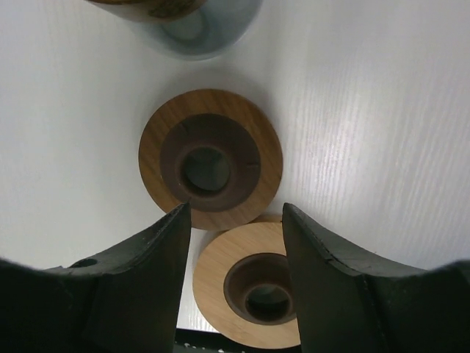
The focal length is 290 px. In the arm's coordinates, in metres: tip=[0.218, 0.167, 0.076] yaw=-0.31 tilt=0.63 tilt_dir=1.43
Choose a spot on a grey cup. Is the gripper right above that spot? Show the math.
Grey cup: pixel (205, 29)
Where the gripper would land: (239, 183)
Offset right in the picture ≈ -0.023 m
Offset up in the picture ≈ 0.095 m
Picture right, in the arm's axes = (cos(yaw), sin(yaw)) = (cos(-0.31), sin(-0.31)) = (0.952, -0.305)
Picture up, in the arm's axes = (-sin(yaw), cos(yaw)) = (0.305, 0.952)
Move = offset right × picture right + offset up × picture up = -0.023 × (0.952, -0.305) + 0.095 × (0.305, 0.952) = (0.007, 0.097) m
New position = tip + move = (0.218, 0.167) + (0.007, 0.097) = (0.225, 0.264) m
Length of the move = √(0.007² + 0.097²) = 0.097 m
Lined up (within 0.02 m)? 0.097 ≥ 0.02, so no
